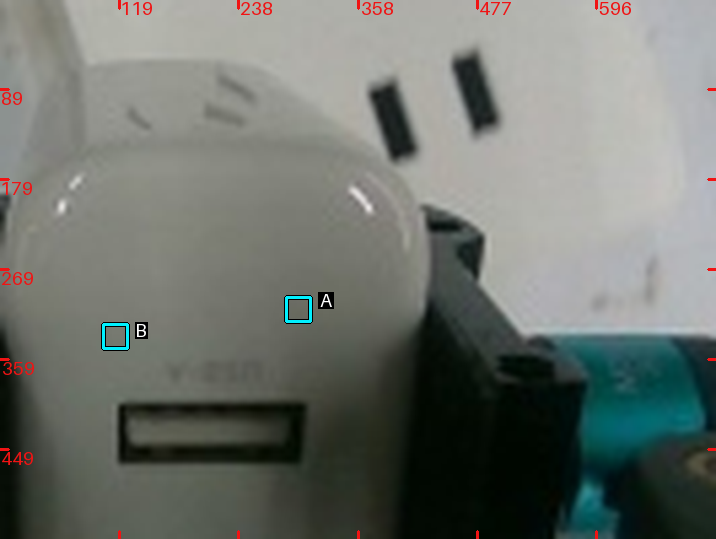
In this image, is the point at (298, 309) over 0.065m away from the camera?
yes

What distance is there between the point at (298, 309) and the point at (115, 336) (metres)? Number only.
0.014

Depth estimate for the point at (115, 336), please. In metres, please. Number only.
0.090

